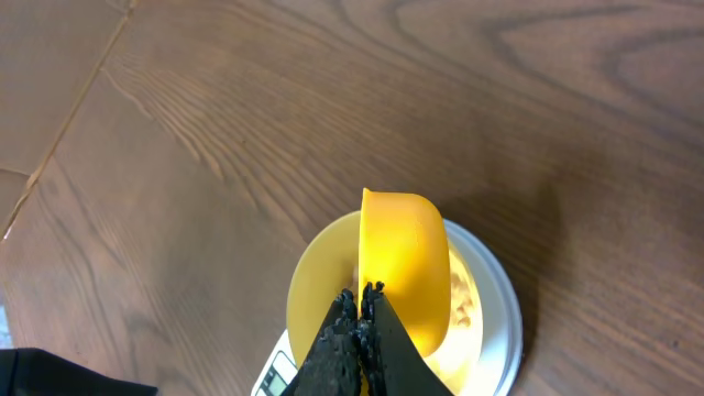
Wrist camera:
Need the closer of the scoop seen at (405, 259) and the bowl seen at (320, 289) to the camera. the scoop
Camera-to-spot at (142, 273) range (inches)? roughly 17.9 inches
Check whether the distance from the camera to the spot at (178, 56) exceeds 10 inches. yes
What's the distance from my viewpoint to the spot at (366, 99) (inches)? roughly 13.6 inches
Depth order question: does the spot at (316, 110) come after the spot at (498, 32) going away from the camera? yes
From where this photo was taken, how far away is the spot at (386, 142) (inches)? roughly 12.7 inches
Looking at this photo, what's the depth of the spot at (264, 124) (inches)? roughly 16.2 inches
